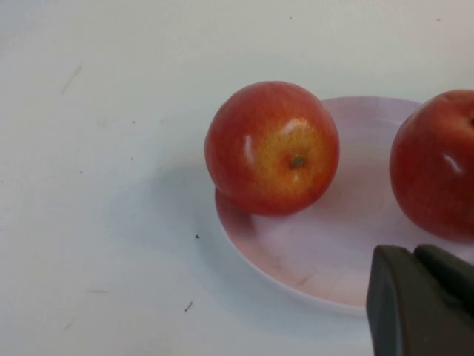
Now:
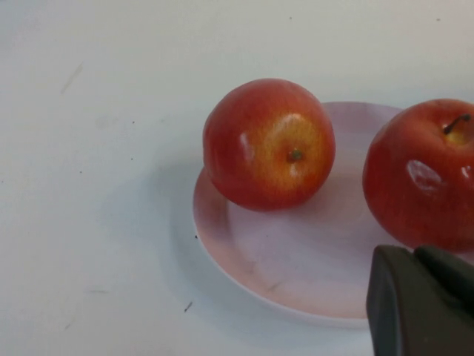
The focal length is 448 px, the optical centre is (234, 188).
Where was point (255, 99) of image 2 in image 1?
[258, 104]
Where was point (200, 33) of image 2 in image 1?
[200, 32]
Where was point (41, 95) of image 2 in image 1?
[40, 95]
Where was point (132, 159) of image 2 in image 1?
[133, 160]
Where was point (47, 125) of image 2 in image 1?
[47, 126]
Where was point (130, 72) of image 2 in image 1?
[130, 72]
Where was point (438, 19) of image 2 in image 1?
[438, 18]
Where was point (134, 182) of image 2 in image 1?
[135, 185]
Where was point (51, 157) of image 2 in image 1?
[52, 159]
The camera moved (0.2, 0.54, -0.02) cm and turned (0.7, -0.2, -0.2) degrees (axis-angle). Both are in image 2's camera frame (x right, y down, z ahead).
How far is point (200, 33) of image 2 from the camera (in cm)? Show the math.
Match in image 1: (200, 32)
Lens distortion: small
With the camera's turn undone = (200, 32) rotated by (-0.7, 0.2, 0.2) degrees = (202, 38)
Disparity in y = 38 - 33 = 5 px, too small to triangulate
Depth ~ 51.1 cm
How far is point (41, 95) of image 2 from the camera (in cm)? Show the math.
Match in image 1: (40, 95)
Lens distortion: small
With the camera's turn undone = (40, 95) rotated by (-0.7, 0.2, 0.2) degrees = (43, 100)
Disparity in y = 100 - 95 = 5 px, too small to triangulate
Depth ~ 45.7 cm
